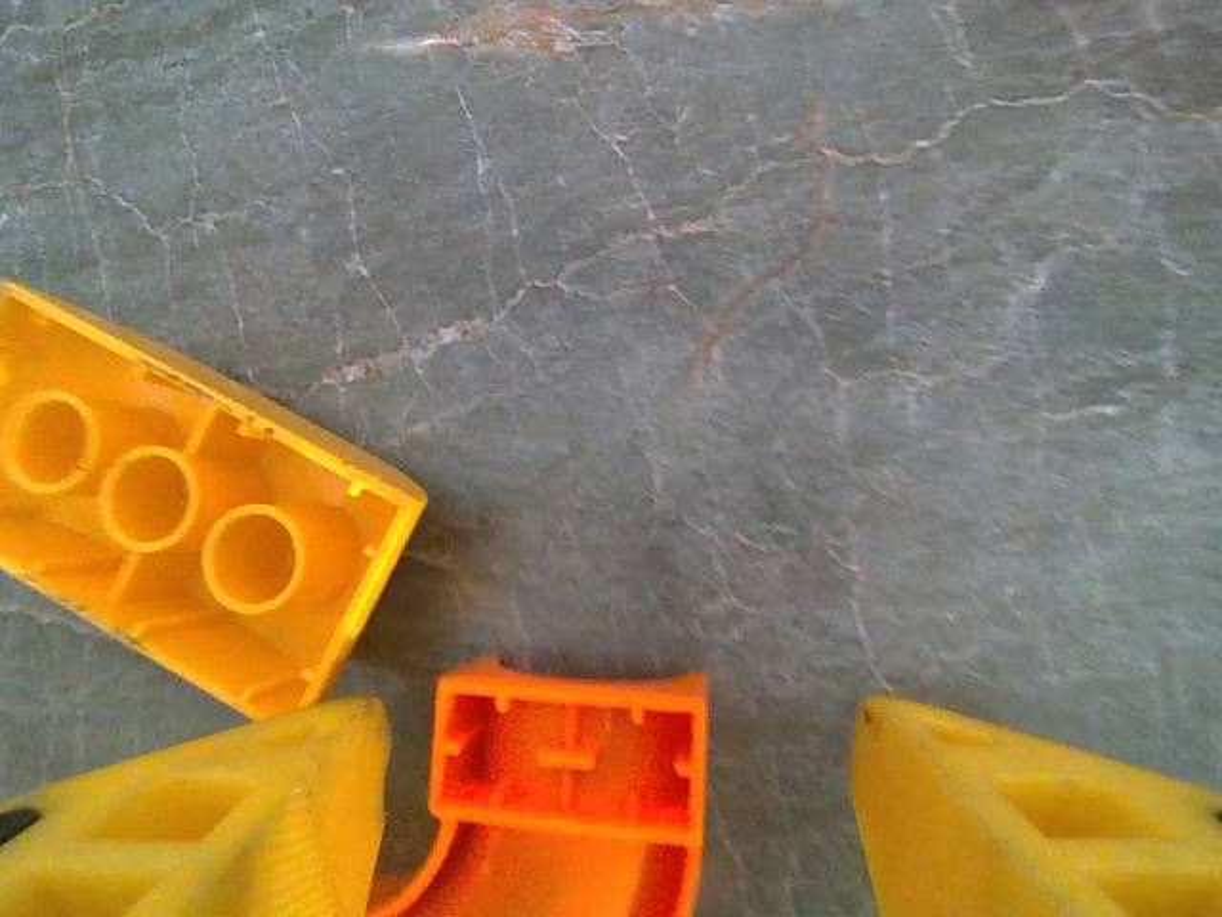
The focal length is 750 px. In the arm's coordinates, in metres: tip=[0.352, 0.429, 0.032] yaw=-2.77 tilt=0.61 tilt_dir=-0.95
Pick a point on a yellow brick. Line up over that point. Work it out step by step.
Yellow brick: pixel (172, 553)
Where the gripper would land: (621, 733)
Error right in the picture ≈ -0.056 m
Error up in the picture ≈ 0.022 m
Picture right, in the arm's axes = (cos(yaw), sin(yaw)) = (cos(-2.77), sin(-2.77)) = (-0.932, -0.363)
Picture up, in the arm's axes = (-sin(yaw), cos(yaw)) = (0.363, -0.932)
Move = error right · picture right + error up · picture up = -0.056 · (-0.932, -0.363) + 0.022 · (0.363, -0.932) = (0.060, 0.000) m
New position = tip + move = (0.352, 0.429) + (0.060, 0.000) = (0.412, 0.429) m
Distance to move = √(0.060² + 0.000²) = 0.060 m
Already lined up (within 0.02 m)? 0.060 ≥ 0.02, so no
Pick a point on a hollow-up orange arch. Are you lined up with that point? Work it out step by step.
Hollow-up orange arch: pixel (569, 757)
Where the gripper would land: (621, 733)
Error right in the picture ≈ -0.005 m
Error up in the picture ≈ -0.001 m
Picture right, in the arm's axes = (cos(yaw), sin(yaw)) = (cos(-2.77), sin(-2.77)) = (-0.932, -0.363)
Picture up, in the arm's axes = (-sin(yaw), cos(yaw)) = (0.363, -0.932)
Move = error right · picture right + error up · picture up = -0.005 · (-0.932, -0.363) + (-0.001) · (0.363, -0.932) = (0.004, 0.003) m
New position = tip + move = (0.352, 0.429) + (0.004, 0.003) = (0.356, 0.432) m
Distance to move = √(0.004² + 0.003²) = 0.005 m
Lined up (within 0.02 m)? 0.005 < 0.02, so yes
